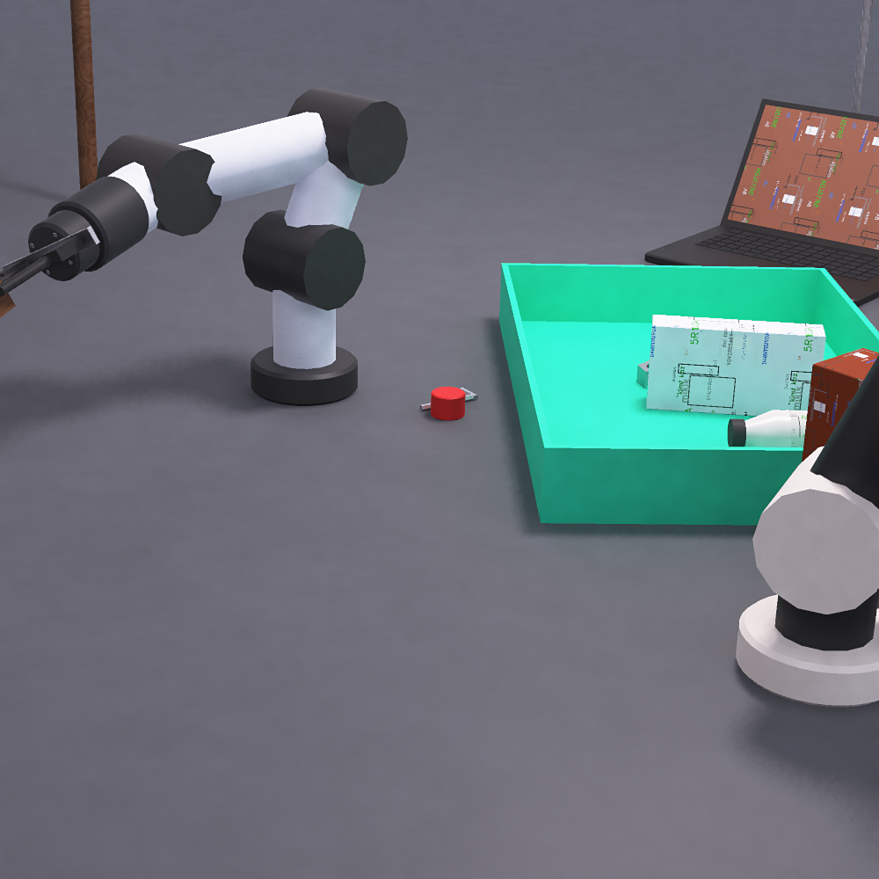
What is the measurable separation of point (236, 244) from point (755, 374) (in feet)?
2.934

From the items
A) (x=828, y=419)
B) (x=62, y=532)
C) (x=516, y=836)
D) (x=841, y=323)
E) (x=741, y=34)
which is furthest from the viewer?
(x=741, y=34)

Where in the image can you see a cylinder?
[447,403]

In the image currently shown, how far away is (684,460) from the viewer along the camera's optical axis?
1.573 m

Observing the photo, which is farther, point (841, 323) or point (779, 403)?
point (841, 323)

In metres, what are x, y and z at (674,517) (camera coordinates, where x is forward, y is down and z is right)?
(1.595, 0.072, 0.217)

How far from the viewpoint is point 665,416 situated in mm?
1848

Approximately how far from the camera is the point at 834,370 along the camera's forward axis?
1434 millimetres

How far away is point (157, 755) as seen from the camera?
1.213 meters

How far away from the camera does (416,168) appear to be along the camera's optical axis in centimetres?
291.3

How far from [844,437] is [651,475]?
33.9 centimetres

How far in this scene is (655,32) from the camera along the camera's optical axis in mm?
4391

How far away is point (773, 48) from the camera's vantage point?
4190 millimetres

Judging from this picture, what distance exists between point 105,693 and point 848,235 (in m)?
1.510

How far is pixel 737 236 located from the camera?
2507mm

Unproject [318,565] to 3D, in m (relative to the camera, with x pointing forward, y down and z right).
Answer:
(1.499, 0.109, -0.105)

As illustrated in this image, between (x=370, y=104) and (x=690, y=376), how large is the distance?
44.4 cm

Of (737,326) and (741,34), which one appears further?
(741,34)

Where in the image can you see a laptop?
[799,200]
